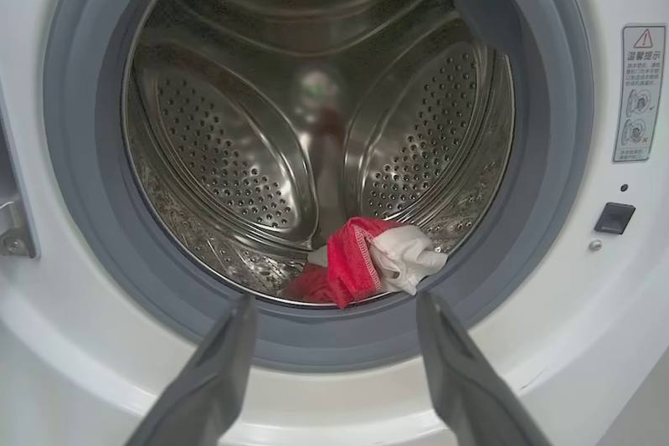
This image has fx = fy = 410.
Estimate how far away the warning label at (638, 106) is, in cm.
25.0
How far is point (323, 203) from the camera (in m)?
0.66
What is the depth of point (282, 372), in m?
0.35
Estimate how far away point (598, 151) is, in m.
0.27
